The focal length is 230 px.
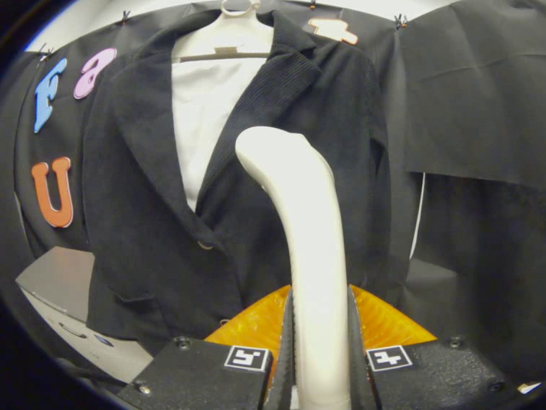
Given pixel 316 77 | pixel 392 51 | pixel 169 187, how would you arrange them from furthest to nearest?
1. pixel 392 51
2. pixel 316 77
3. pixel 169 187

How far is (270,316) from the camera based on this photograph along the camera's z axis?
0.11 meters

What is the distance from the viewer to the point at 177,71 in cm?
21.6

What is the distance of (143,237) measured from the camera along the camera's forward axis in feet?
0.72

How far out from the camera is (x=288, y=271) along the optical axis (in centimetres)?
24.8

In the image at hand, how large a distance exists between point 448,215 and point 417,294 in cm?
38.4

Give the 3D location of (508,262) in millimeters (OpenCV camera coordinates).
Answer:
(618, 200, 362)

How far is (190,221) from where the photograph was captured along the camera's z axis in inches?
8.36

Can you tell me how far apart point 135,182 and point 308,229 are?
0.631ft

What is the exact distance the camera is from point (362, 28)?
2.031ft

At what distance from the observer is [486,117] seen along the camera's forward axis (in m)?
0.35

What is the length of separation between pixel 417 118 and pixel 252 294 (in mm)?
781

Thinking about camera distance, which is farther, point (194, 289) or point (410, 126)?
point (410, 126)

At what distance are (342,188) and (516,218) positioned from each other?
524 mm

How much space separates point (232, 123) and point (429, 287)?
888 mm

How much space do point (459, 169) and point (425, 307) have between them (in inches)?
24.77

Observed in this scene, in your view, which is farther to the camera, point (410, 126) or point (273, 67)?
point (410, 126)

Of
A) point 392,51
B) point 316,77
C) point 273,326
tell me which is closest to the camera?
point 273,326

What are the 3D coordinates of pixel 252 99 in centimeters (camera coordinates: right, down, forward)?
(-2.6, -12.1, 21.3)

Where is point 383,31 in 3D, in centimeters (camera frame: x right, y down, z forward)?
(40.9, -85.4, 62.5)

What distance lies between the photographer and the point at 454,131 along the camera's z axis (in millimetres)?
478

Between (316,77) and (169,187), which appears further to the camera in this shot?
(316,77)

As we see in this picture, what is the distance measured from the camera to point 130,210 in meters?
0.21
